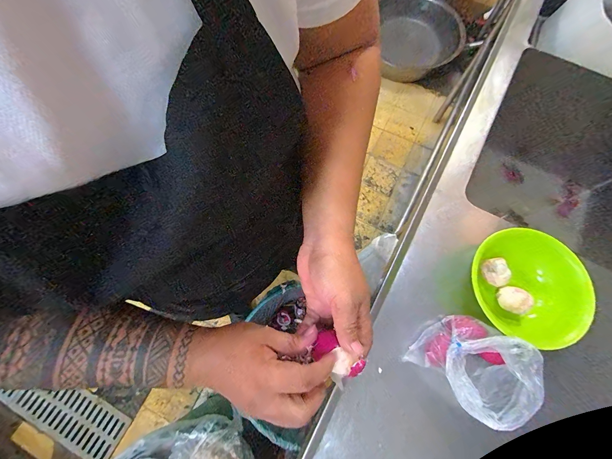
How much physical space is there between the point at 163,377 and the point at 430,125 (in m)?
1.825

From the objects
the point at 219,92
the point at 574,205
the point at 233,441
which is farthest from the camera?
the point at 574,205

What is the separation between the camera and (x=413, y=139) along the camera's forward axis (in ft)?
5.322

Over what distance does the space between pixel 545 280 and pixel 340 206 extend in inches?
16.71

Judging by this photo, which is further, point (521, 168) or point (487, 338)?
point (521, 168)

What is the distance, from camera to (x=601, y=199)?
2.815 feet

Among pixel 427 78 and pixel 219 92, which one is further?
pixel 427 78

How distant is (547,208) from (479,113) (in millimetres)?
619

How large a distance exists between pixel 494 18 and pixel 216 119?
6.728ft

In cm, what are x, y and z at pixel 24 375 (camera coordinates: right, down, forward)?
(-25.6, 13.2, 24.2)

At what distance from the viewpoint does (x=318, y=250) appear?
288 millimetres

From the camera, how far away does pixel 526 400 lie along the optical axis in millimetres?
380

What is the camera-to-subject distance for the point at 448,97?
5.416ft

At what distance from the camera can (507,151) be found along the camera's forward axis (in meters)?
0.995

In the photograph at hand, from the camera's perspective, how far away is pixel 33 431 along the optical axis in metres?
1.107

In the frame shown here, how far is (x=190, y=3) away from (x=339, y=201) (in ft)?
0.676

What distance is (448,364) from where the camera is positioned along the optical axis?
400mm

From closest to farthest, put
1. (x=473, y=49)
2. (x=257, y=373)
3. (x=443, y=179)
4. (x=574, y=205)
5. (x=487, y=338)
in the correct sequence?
(x=257, y=373) < (x=487, y=338) < (x=443, y=179) < (x=574, y=205) < (x=473, y=49)

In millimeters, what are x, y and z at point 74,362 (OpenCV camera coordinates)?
(-220, 127, 254)

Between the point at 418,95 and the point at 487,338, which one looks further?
the point at 418,95

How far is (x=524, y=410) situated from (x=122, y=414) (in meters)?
1.462

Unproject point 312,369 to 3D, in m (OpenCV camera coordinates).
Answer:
(0.006, 0.133, 0.251)

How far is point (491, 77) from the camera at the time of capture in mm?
674
